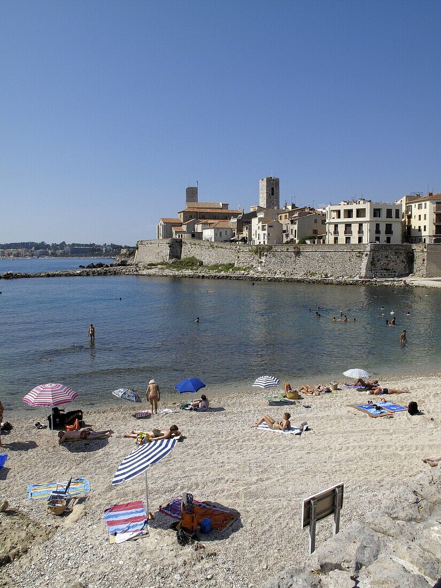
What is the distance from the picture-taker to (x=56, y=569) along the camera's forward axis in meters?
6.19

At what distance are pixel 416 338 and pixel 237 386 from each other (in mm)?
13785

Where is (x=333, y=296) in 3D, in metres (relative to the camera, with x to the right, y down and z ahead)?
(11.77, 0.25, 44.84)

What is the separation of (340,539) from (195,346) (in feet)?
64.4

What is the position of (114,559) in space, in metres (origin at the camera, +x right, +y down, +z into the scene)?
(-1.57, 3.92, 6.36)

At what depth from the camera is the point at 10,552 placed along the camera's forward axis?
6.58 metres

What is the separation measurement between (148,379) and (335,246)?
150 ft

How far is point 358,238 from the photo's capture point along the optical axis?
193 ft

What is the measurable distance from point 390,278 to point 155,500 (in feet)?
172

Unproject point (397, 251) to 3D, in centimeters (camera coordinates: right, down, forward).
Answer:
(2262, -543, 5519)

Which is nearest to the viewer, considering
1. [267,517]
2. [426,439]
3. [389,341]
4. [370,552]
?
[370,552]

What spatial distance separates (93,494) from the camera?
8445 millimetres

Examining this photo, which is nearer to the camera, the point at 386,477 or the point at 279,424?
the point at 386,477

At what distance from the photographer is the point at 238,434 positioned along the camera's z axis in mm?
11547

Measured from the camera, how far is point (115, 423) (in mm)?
12922

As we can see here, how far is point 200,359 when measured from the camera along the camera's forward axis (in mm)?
21812

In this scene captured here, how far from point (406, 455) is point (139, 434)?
21.5 ft

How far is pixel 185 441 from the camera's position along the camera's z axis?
10969mm

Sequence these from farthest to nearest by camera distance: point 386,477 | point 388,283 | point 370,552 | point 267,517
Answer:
point 388,283 > point 386,477 > point 267,517 > point 370,552

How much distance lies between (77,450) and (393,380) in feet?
41.8

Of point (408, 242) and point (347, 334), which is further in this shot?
point (408, 242)

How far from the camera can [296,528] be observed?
7023 mm

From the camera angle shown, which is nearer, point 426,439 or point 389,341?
point 426,439
